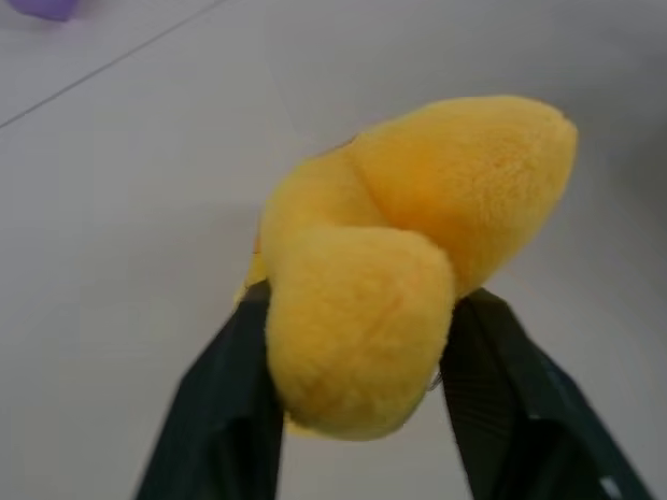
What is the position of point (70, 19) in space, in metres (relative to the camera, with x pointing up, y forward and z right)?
(0.110, 0.201, -0.126)

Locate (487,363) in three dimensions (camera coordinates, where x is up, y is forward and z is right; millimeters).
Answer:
(-18, 67, 24)

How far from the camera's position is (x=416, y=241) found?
0.210 feet

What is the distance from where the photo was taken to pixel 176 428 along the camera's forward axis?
58 millimetres

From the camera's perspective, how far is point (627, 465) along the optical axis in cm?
5.9

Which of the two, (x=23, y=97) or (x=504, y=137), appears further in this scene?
(x=23, y=97)

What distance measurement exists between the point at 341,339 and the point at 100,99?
0.617 feet

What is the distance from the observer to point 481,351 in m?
0.069

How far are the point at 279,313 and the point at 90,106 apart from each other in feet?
0.581

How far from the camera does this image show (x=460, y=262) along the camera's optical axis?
7.5 centimetres

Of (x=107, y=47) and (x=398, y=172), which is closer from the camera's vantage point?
(x=398, y=172)

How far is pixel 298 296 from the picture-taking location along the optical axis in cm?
6.1

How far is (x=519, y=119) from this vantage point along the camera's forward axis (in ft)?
0.250

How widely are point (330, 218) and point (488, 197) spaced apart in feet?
0.094

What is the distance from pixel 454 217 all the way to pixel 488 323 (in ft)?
0.063

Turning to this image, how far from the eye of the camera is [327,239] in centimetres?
6.6

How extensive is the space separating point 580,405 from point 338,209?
0.053 m

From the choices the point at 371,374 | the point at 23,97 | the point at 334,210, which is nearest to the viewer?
the point at 371,374

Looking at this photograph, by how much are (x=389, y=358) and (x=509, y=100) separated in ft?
0.183

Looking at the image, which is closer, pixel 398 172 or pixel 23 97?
pixel 398 172

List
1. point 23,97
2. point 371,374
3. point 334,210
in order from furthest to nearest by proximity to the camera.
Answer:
1. point 23,97
2. point 334,210
3. point 371,374

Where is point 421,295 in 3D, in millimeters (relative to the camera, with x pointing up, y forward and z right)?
(-6, 58, 12)

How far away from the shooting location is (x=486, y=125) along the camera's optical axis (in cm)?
7.8
